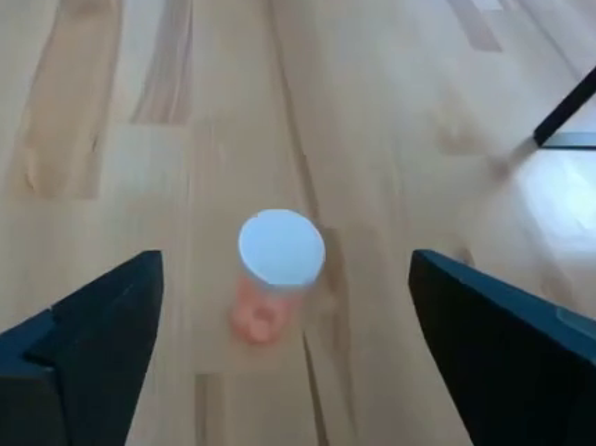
Counting only the direction the gripper points, the small pinkish medicine bottle at 262,323 is ahead of the jaw tips by 4.3 cm.
Viewed through the wrist-mounted camera, the small pinkish medicine bottle at 262,323 is displaced vertically from the gripper's boresight by 4.5 cm down.
With respect to the gripper tips, the lateral displacement of the small pinkish medicine bottle at 262,323 is 0.8 cm to the left.
